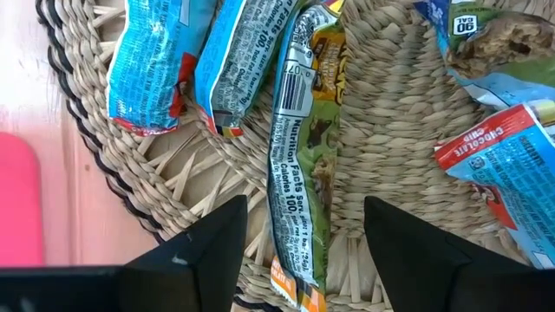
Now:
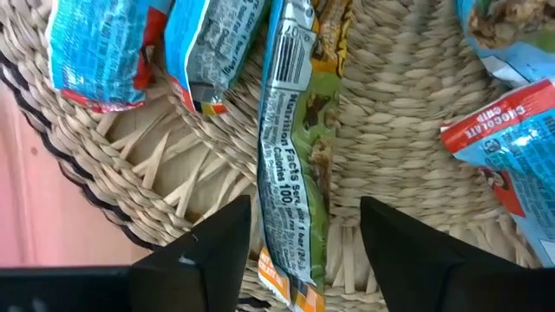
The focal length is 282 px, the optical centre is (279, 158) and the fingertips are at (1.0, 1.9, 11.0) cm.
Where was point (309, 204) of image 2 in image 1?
[311, 212]
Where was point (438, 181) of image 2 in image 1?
[435, 196]
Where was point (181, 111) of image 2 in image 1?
[206, 134]
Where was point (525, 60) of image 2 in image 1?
[504, 87]
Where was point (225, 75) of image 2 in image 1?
[241, 105]
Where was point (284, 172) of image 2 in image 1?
[290, 185]
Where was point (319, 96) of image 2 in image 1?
[321, 121]
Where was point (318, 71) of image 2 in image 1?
[319, 100]
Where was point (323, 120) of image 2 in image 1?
[326, 140]
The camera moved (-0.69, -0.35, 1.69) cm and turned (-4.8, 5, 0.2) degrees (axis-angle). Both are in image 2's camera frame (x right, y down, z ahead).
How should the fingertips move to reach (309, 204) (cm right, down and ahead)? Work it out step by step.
Same point in image 1: (311, 212)
Lens distortion: small
With the camera's turn undone = (311, 212) rotated by (4.8, -5, -0.2) degrees = (286, 188)
Shift in x = 286 - 309 = -23 px
Pixels from centre = 286 - 279 = 7 px
Depth = (focal length × move right - pixels from centre × move ahead) / shift = (282 × (-0.69) - 7 × 1.69) / (-23) = (-194.58 - 11.83) / (-23) = -206.41 / (-23) = 9.0 cm
Right of the camera = (x - centre x) × depth / focal length = (309 - 279) × 9.0 / 282 = 1.0 cm
Down from the camera = (y - centre y) × depth / focal length = (204 - 158) × 9.0 / 282 = 1.5 cm
From the fingertips = (right, down, depth) - fingertips = (1.0, 1.5, 9.0) - (1.0, 1.9, 11.0) = (0.0, -0.4, -2.0) cm
Would closing now pinch that exact spot? maybe
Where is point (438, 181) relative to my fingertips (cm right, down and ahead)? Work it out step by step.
Same point in image 1: (435, 196)
Lens distortion: small
With the camera's turn undone = (435, 196) rotated by (4.8, -5, -0.2) degrees = (403, 171)
Shift in x = 403 - 438 = -35 px
Pixels from centre = 403 - 279 = 124 px
Depth = (focal length × move right - pixels from centre × move ahead) / shift = (282 × (-0.69) - 124 × 1.69) / (-35) = (-194.58 - 209.56) / (-35) = -404.14 / (-35) = 11.5 cm
Right of the camera = (x - centre x) × depth / focal length = (438 - 279) × 11.5 / 282 = 6.5 cm
Down from the camera = (y - centre y) × depth / focal length = (181 - 158) × 11.5 / 282 = 0.9 cm
From the fingertips = (right, down, depth) - fingertips = (6.5, 0.9, 11.5) - (1.0, 1.9, 11.0) = (5.5, -1.0, 0.5) cm
Would closing now pinch that exact spot? no
